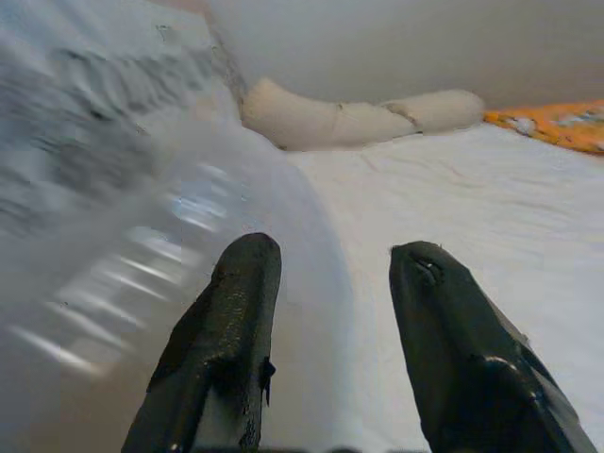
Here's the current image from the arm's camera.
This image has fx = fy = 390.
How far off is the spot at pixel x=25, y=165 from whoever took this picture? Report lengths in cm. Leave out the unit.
21.7
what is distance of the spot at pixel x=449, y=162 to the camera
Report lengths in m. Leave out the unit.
0.903
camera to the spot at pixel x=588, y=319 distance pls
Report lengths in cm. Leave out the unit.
40.6
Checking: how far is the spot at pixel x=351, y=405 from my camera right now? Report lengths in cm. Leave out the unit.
32.6
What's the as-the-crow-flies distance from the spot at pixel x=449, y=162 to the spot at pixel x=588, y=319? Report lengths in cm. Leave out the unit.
55.8
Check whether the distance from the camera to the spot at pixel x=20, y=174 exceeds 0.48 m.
No
